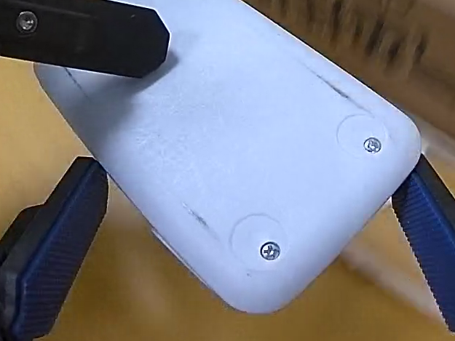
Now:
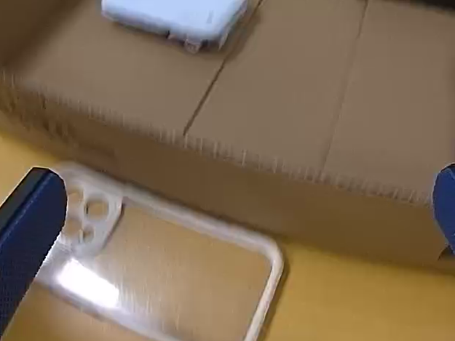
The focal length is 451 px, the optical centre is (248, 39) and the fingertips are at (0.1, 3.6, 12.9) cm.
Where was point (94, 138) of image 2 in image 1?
[448, 62]
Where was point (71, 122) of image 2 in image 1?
[430, 34]
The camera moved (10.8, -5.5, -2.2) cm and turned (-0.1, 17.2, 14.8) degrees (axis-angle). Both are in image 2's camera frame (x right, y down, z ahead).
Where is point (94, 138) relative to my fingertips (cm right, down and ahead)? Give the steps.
Same point in image 1: (448, 62)
Lens distortion: too large to triangulate
Depth ≈ 21.7 cm
Right of the camera ≈ -7.9 cm
Down from the camera ≈ 5.1 cm
From the fingertips = (right, down, depth) - fingertips = (-7.9, 5.1, 21.7) - (0.1, 3.6, 12.9) = (-8.0, 1.5, 8.8) cm
If I closed now, would that point be between the fingertips? no
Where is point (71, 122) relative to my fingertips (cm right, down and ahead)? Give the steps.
Same point in image 1: (430, 34)
Lens distortion: too large to triangulate
Depth ≈ 21.4 cm
Right of the camera ≈ -9.0 cm
Down from the camera ≈ 4.2 cm
From the fingertips = (right, down, depth) - fingertips = (-9.0, 4.2, 21.4) - (0.1, 3.6, 12.9) = (-9.1, 0.6, 8.5) cm
If I closed now, would that point be between the fingertips? no
